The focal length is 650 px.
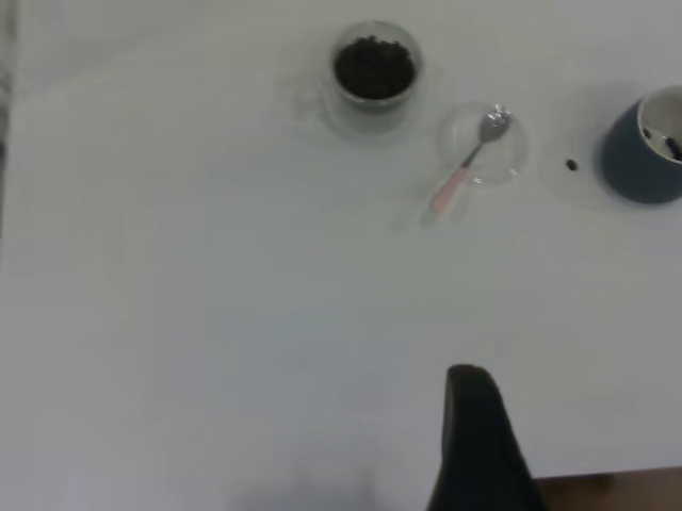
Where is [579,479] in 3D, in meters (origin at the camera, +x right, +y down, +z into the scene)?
(0.198, 0.186, 0.566)

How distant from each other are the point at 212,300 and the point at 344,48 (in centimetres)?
26.3

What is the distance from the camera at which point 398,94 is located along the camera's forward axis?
0.59m

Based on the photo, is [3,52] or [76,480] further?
[3,52]

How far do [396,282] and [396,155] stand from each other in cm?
13.3

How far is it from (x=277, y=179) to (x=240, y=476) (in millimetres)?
281

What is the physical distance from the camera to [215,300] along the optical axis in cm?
61.0

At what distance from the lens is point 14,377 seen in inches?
23.20

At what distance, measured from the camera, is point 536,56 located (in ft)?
2.25

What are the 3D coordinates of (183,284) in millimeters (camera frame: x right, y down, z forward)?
(-155, 20, 615)

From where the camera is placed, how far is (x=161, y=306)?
0.61 m

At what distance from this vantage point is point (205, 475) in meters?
0.56

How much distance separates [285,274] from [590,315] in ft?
0.94

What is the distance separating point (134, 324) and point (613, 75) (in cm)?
53.8

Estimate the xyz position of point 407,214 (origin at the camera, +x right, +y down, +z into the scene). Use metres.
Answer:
(0.058, -0.048, 0.635)

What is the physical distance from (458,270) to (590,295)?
0.12m

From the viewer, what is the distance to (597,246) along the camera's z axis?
623mm

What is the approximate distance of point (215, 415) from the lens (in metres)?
0.58

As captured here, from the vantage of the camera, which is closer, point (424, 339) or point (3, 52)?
point (424, 339)

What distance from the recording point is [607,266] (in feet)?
2.02
